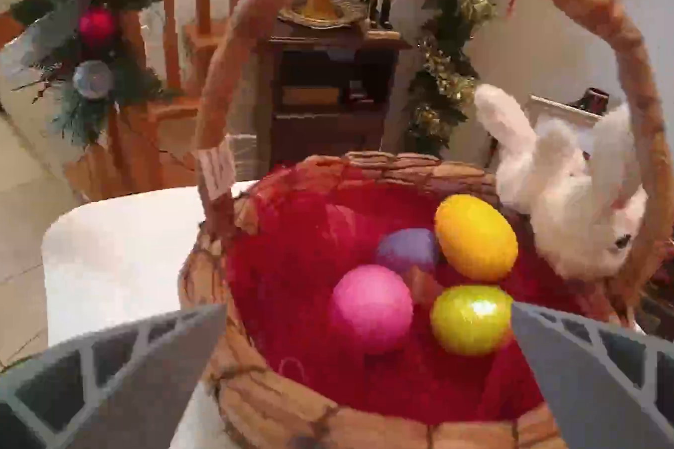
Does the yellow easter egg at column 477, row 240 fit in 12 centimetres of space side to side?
Yes.
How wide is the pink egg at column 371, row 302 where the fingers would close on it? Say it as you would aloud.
Three centimetres.
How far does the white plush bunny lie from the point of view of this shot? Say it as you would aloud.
Twenty-five centimetres.
